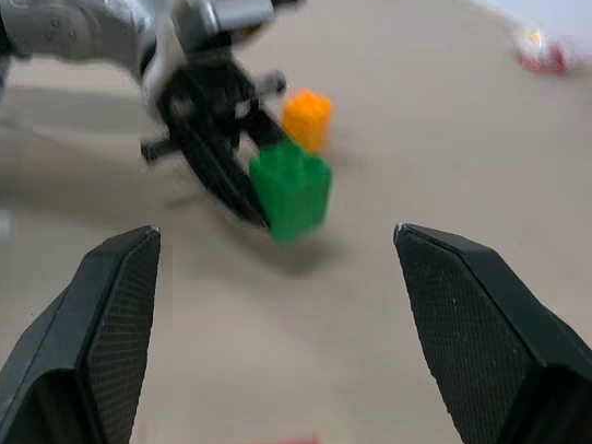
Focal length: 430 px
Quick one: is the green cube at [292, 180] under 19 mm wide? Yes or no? No.
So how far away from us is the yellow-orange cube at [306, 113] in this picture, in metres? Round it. 0.33 m, roughly.
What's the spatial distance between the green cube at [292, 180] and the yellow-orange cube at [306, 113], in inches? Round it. It's about 4 in.
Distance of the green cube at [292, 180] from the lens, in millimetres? Roughly 234 mm.
